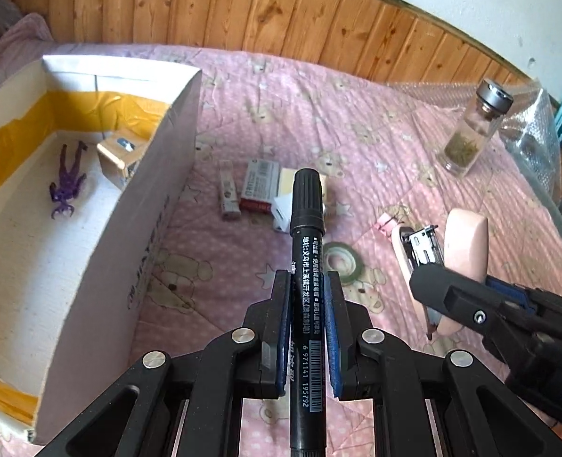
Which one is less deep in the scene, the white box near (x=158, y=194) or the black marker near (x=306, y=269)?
The black marker.
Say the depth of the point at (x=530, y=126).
62.1cm.
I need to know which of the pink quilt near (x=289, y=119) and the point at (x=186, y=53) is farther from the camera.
The point at (x=186, y=53).
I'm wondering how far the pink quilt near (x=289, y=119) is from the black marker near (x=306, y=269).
37.1cm.
